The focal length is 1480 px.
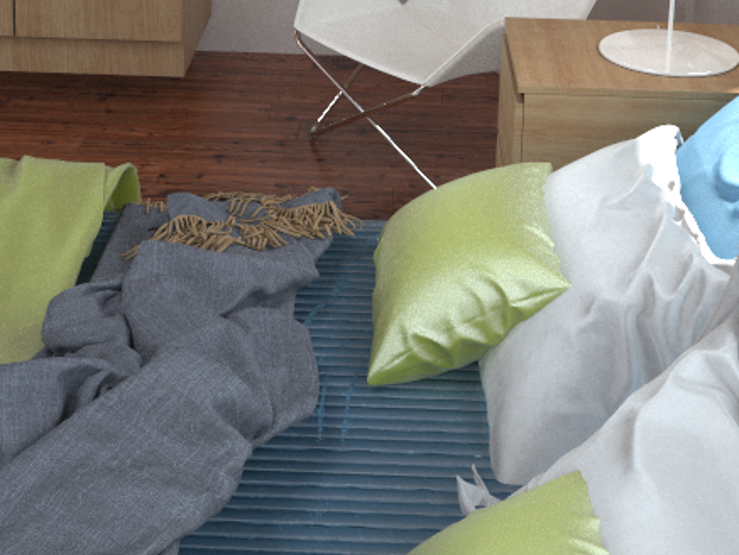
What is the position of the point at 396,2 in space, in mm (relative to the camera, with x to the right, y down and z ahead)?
(72, -710, 3890)

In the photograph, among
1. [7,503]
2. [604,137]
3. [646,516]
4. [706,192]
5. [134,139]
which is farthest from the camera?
[134,139]

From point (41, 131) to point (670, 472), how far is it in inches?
101

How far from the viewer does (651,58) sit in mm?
2904

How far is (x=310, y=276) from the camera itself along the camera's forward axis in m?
2.39

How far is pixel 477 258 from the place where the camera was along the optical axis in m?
2.23

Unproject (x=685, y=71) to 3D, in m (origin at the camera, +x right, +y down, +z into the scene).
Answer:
(0.61, -0.38, 2.85)

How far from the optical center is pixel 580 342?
6.84 ft

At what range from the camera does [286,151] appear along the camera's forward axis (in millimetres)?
3805

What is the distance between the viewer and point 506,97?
119 inches

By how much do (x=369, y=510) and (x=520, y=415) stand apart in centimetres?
24

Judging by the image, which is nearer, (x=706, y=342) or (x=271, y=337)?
(x=706, y=342)

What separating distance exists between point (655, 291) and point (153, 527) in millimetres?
729

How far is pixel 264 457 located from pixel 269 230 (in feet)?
1.75

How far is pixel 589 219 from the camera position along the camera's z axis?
7.46 feet

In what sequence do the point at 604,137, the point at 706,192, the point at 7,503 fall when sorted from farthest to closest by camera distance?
the point at 604,137 → the point at 706,192 → the point at 7,503

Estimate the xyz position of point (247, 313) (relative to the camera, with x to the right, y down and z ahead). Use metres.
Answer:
(-0.18, 0.05, 2.25)

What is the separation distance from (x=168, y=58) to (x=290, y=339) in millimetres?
1845

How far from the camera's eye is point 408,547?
1.95 m

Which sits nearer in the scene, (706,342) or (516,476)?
(706,342)

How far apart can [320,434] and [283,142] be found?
1.79 metres

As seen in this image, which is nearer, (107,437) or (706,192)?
(107,437)

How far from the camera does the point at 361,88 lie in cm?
422
